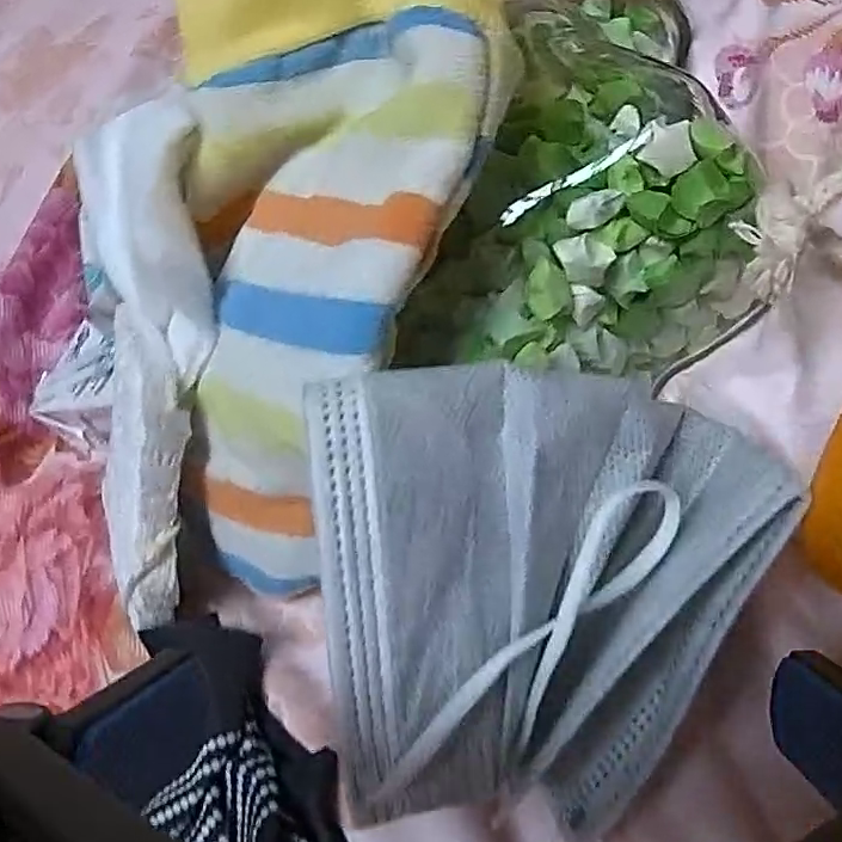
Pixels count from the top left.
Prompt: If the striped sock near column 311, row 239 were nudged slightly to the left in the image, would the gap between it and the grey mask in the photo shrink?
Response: no

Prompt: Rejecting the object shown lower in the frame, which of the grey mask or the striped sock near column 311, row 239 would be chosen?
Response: the striped sock

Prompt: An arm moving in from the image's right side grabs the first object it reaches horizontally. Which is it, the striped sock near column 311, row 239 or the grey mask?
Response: the grey mask

